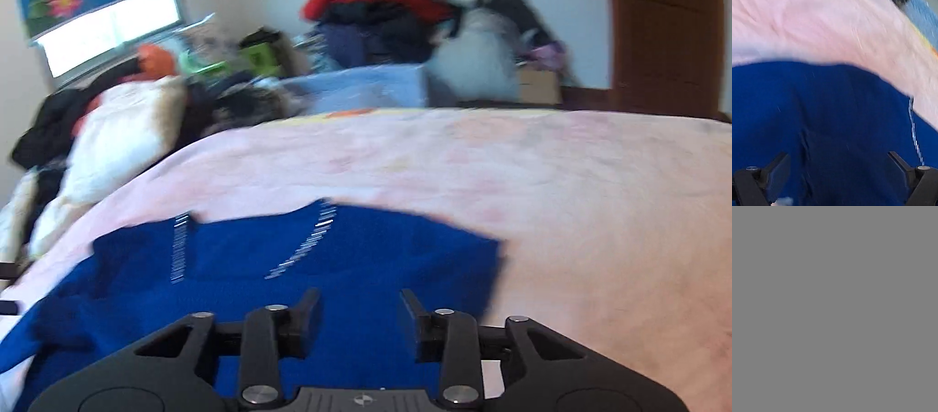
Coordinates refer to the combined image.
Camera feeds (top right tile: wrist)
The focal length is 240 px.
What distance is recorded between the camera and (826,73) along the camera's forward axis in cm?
25.7

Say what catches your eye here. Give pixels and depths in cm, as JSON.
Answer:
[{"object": "dark blue garment", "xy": [746, 123], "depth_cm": 18.2}]

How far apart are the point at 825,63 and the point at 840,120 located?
68 mm

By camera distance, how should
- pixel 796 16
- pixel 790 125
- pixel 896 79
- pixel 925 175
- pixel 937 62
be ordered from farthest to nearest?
pixel 937 62 → pixel 896 79 → pixel 796 16 → pixel 790 125 → pixel 925 175

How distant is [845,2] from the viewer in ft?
1.190

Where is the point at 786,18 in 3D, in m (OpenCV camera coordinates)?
(-0.060, -0.104, 0.276)

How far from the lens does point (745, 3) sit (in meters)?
0.252

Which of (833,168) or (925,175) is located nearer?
(925,175)

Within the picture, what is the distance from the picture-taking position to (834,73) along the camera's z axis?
261mm

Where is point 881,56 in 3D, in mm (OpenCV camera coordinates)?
(75, -74, 371)

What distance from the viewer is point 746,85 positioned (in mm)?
200

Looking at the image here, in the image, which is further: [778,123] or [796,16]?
[796,16]

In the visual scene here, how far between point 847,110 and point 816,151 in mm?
64

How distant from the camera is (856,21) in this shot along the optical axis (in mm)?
360

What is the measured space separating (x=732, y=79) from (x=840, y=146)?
4.80 inches

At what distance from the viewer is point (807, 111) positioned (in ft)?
0.739

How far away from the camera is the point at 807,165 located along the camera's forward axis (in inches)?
7.90
